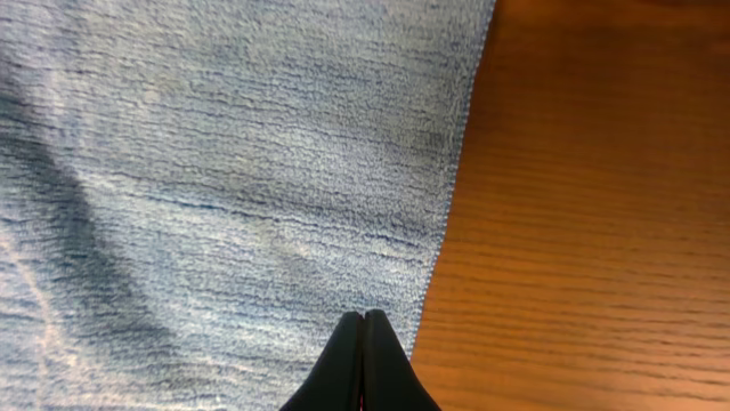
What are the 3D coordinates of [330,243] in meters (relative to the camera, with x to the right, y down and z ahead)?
(-0.013, 0.017, 0.156)

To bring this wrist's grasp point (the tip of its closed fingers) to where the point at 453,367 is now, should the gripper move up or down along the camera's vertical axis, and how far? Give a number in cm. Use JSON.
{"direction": "down", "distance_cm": 3.9}

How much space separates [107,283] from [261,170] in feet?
0.267

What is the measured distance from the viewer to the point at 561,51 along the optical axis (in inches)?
5.57

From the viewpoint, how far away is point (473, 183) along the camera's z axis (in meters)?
0.151

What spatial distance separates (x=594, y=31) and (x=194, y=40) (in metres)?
0.153

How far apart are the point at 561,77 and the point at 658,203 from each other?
6.9cm

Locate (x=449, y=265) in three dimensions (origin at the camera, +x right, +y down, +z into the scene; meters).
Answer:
(0.038, 0.026, 0.158)

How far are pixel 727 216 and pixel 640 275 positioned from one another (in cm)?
4.2

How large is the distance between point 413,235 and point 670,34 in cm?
12.5

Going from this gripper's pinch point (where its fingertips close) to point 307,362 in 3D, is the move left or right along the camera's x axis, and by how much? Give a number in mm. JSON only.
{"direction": "left", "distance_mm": 24}

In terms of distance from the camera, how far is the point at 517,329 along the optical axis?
165 millimetres

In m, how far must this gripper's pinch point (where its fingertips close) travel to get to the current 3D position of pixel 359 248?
0.064

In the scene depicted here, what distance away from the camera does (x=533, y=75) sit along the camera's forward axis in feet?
0.470

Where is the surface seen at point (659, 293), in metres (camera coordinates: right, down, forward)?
(0.131, 0.040, 0.161)

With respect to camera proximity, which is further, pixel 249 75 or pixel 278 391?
pixel 278 391

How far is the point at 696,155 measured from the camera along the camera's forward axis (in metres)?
0.150

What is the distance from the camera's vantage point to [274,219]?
15.3cm

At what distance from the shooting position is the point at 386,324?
0.285 feet

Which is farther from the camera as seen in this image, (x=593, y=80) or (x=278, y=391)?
(x=278, y=391)

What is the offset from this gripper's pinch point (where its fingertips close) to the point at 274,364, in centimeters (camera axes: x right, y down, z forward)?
(-3.9, 3.7, 7.1)

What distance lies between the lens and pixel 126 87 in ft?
0.470

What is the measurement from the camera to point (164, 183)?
0.492 feet

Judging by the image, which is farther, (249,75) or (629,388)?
(629,388)

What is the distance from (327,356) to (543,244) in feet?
0.393
